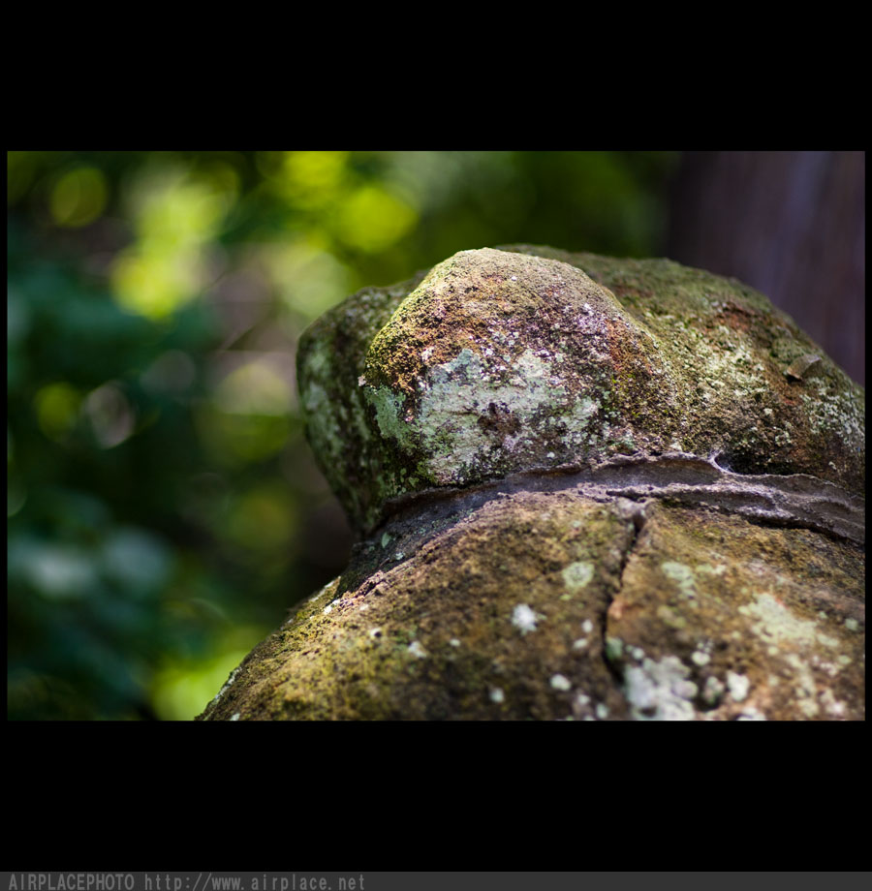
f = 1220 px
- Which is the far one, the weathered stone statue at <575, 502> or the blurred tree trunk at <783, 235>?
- The blurred tree trunk.
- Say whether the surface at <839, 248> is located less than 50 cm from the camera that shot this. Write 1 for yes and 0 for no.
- 0
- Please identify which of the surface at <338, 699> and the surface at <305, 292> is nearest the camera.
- The surface at <338, 699>.
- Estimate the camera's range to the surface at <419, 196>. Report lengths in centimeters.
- 131.8 cm.
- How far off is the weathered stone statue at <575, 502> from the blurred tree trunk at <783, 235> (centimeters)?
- 78.2 cm.
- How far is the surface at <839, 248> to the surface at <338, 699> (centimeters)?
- 80.3 cm.
